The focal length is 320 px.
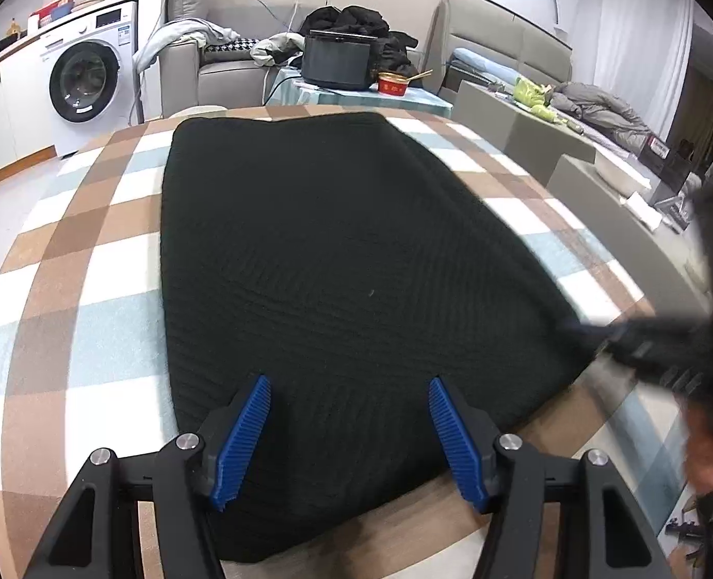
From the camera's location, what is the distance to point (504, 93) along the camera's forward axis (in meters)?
1.009

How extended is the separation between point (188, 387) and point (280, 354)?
0.169 ft

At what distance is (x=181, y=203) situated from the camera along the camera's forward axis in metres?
0.222

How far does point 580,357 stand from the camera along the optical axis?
17.7 centimetres

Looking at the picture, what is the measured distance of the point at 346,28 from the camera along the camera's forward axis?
49.23 inches

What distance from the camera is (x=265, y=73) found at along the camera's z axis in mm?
1392

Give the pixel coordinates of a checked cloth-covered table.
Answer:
[64, 302]

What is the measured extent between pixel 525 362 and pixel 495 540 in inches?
6.44

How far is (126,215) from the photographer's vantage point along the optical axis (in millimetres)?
244

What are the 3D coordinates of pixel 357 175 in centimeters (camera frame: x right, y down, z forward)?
(0.1, -10.9, 29.1)

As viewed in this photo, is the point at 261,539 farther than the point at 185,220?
No

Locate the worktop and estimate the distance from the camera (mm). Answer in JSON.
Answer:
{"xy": [99, 260], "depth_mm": 202}

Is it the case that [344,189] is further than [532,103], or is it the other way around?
[532,103]

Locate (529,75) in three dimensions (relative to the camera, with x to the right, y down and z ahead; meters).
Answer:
(2.045, -2.528, 2.702)

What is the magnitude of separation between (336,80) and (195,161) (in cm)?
101.1

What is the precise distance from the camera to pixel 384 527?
0.402 feet

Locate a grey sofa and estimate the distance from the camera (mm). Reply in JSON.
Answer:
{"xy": [236, 80], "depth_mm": 1362}

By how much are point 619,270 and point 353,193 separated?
363 mm

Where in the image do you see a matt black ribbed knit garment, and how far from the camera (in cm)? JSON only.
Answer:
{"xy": [336, 260], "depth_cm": 21.4}

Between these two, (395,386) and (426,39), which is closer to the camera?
(395,386)

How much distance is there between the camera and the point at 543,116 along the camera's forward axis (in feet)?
2.686
